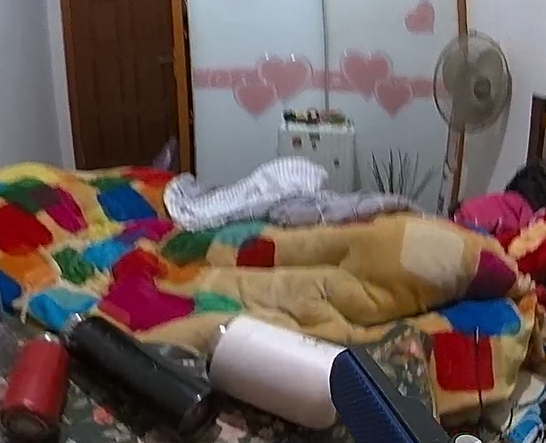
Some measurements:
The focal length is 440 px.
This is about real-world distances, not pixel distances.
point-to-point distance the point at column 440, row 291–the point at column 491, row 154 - 4.9 ft
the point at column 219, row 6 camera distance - 6.6 ft
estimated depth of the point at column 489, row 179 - 6.5 ft
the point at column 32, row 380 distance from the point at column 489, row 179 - 6.9 ft
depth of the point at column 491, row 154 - 6.4 ft
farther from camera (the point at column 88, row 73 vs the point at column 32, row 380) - The point at column 88, row 73
